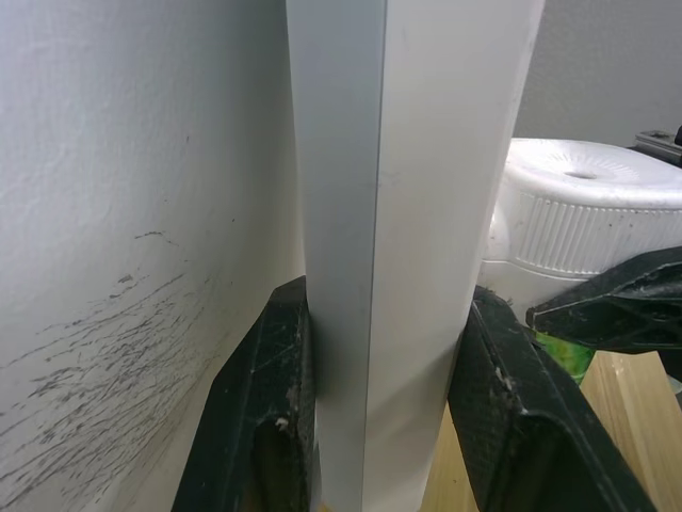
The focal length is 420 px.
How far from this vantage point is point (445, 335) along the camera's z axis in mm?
71

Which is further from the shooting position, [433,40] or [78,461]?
[78,461]

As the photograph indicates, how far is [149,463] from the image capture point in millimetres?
109

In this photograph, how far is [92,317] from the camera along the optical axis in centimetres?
7.8

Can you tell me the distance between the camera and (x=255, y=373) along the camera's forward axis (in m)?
0.064

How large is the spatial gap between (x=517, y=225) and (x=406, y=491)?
0.070 m

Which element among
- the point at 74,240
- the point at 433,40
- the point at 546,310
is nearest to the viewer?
the point at 433,40

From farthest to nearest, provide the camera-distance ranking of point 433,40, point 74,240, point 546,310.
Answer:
point 546,310 → point 74,240 → point 433,40

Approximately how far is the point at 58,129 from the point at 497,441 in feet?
0.264

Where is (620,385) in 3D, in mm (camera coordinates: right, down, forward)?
(235, 108, 348)

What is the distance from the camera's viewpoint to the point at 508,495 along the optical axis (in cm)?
6.4

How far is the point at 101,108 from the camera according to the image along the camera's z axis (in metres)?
0.068

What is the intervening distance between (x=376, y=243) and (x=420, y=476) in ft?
0.227

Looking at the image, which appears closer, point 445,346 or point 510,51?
point 510,51

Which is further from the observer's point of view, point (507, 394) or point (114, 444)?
point (114, 444)

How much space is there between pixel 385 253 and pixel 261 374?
1.02 inches

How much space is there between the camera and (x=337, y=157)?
5.7 cm

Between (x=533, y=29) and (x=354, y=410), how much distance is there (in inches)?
2.67

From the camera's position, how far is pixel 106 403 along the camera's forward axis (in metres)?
0.088

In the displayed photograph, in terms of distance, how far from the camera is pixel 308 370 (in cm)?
7.2

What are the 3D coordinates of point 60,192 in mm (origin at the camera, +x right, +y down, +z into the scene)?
(-44, -10, 66)

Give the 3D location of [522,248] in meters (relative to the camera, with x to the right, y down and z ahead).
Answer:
(0.042, -0.002, 0.096)
